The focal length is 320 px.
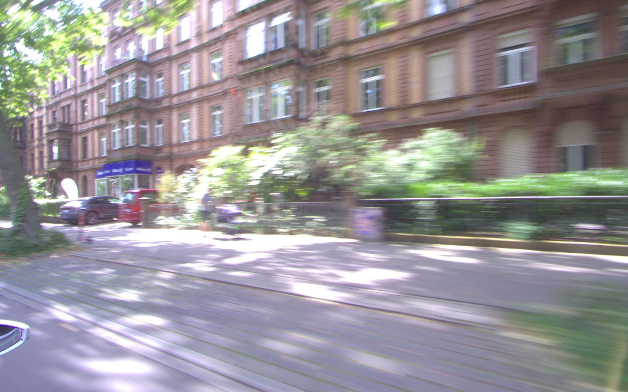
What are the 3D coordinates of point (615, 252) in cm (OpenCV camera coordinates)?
(659, 107, 702)

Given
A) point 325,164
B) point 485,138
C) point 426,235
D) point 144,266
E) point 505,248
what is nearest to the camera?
point 144,266

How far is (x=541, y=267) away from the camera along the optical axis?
20.5ft

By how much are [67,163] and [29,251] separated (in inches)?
1226

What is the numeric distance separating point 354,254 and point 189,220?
966 centimetres

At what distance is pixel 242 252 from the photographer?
28.3 ft

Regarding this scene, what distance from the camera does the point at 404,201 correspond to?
1027 centimetres

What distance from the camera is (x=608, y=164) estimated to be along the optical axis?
11523 millimetres

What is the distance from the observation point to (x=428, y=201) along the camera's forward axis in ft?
30.3

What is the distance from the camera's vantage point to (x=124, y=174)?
2622cm

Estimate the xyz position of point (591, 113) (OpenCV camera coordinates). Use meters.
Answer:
(10.14, -3.12, 11.75)

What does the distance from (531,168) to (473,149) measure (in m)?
3.02

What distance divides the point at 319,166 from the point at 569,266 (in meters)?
7.77

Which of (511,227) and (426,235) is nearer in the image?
(511,227)

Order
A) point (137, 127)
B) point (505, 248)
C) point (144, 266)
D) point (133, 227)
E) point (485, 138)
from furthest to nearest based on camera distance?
point (137, 127) → point (133, 227) → point (485, 138) → point (505, 248) → point (144, 266)

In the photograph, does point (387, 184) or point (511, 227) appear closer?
point (511, 227)

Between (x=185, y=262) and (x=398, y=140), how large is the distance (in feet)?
38.4

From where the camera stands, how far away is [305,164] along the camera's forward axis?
38.9 ft

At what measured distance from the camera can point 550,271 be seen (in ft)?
19.4

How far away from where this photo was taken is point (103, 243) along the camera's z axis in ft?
35.7

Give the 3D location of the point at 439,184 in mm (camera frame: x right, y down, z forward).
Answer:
(3774, -509, 9686)

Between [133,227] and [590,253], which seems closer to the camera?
[590,253]

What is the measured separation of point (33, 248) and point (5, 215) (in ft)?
89.3
